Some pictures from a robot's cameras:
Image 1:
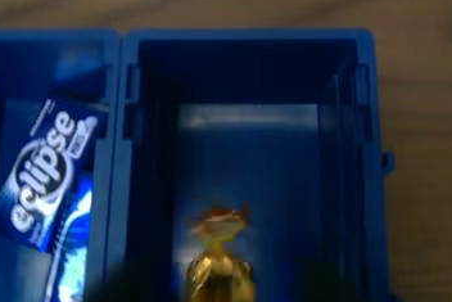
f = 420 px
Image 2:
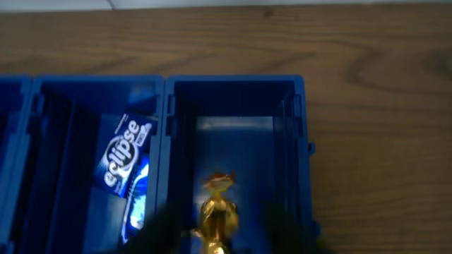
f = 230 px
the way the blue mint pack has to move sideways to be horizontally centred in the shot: right.
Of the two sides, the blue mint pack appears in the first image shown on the left.
